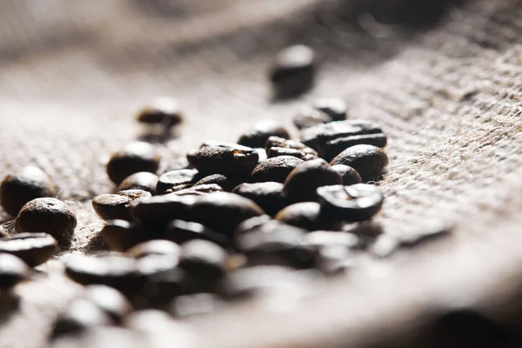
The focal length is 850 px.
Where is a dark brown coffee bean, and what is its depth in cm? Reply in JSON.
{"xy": [224, 211], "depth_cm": 10.5}
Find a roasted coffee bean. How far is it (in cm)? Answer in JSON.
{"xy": [337, 132], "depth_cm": 12.7}
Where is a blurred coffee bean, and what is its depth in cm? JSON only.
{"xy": [224, 158], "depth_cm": 12.0}
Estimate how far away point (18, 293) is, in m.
0.103
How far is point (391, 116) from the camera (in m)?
0.144
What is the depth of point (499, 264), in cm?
8.6
